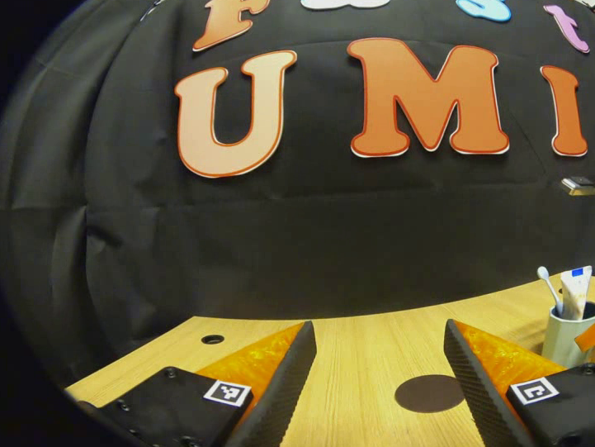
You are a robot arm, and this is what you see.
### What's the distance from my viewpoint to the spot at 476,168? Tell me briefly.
Looks like 18.5 inches.

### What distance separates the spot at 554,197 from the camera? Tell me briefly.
The spot at 554,197 sits about 17.1 inches away.

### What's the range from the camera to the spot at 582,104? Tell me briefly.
I'd estimate 13.7 inches.

